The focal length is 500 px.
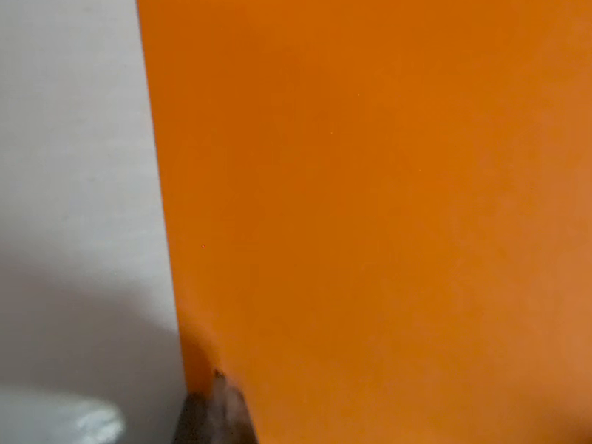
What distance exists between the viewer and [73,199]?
0.075 metres

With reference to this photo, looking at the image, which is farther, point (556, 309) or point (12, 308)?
point (556, 309)

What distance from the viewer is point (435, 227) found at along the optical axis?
3.67 inches

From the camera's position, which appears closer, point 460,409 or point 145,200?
point 145,200

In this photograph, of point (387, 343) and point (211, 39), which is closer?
point (211, 39)

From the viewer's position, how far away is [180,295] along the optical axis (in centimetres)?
9.0

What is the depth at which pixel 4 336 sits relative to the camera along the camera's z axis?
0.072m

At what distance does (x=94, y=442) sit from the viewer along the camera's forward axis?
3.37 inches

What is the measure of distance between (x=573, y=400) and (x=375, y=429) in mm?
37

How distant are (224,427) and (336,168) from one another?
4.4 cm

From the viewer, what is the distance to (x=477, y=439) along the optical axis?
0.114m

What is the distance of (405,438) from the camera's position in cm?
11.0

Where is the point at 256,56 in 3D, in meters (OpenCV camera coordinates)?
(-0.007, -0.025, 0.077)

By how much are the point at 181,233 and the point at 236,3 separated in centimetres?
3.8

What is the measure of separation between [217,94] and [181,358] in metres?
0.045

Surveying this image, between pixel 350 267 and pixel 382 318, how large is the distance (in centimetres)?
1.2

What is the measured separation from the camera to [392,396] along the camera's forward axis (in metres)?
0.106

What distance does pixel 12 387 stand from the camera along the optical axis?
0.245ft

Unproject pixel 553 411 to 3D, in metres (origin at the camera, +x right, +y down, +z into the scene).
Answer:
(0.047, 0.032, 0.113)

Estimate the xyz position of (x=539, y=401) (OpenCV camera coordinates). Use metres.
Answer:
(0.044, 0.030, 0.111)
